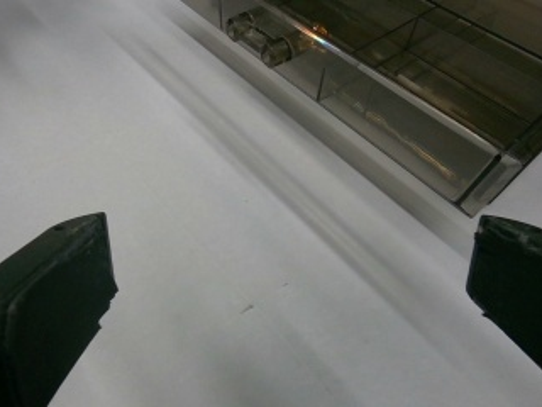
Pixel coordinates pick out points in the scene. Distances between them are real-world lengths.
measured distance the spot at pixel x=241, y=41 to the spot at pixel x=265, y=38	14 millimeters
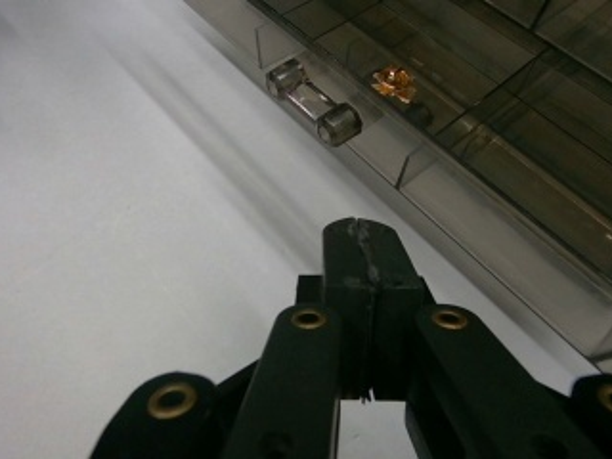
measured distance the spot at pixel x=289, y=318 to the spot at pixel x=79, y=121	174 millimeters
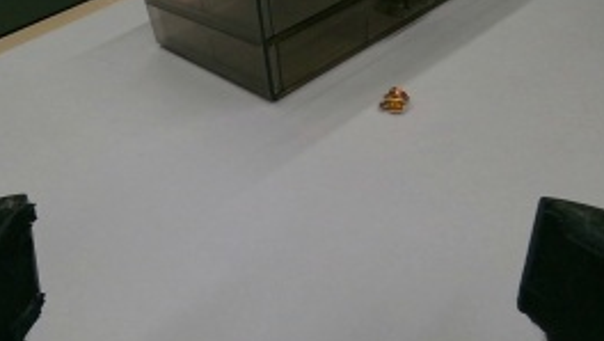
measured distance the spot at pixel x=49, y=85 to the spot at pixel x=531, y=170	307 millimeters
